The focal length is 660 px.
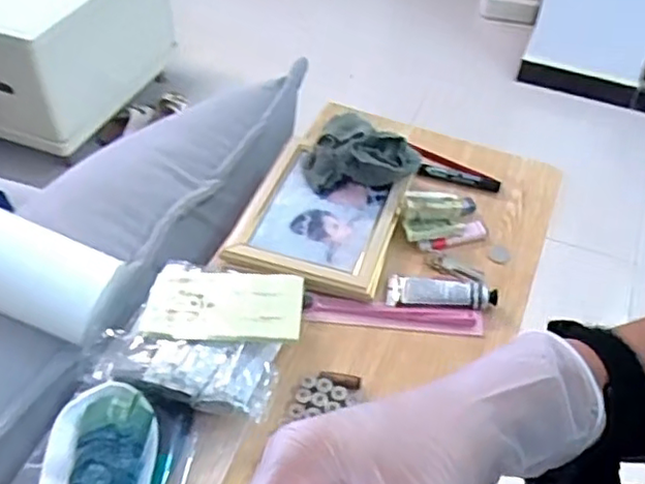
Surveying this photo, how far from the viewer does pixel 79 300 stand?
2.055 feet

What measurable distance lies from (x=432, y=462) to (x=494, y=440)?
1.20 inches

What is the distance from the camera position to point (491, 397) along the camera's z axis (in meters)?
0.25

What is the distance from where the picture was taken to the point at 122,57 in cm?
200.5

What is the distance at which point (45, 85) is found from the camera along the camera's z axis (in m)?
1.81

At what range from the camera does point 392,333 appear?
2.104 feet

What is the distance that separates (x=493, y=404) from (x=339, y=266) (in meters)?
0.43

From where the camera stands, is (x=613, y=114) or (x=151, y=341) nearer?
(x=151, y=341)

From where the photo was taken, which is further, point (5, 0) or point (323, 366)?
point (5, 0)

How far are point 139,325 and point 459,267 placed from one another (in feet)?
1.08

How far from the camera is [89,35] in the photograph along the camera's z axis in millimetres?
1844

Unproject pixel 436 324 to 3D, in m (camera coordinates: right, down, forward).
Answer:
(0.113, 0.081, 0.651)

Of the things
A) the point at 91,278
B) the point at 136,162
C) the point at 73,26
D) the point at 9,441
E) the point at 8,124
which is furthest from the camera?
the point at 8,124

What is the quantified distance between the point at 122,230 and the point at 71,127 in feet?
4.50

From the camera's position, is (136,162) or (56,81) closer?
(136,162)

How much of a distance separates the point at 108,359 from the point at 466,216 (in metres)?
0.40

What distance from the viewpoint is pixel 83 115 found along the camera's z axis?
1.97m

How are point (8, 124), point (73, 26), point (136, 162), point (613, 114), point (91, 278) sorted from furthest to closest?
point (613, 114)
point (8, 124)
point (73, 26)
point (136, 162)
point (91, 278)

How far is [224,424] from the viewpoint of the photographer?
574 mm

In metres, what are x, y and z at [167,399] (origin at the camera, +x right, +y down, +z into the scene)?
(-0.130, 0.133, 0.567)

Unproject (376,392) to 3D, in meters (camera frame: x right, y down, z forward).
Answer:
(0.050, 0.138, 0.607)

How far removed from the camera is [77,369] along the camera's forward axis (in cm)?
58.9

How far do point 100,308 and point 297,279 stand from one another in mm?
185
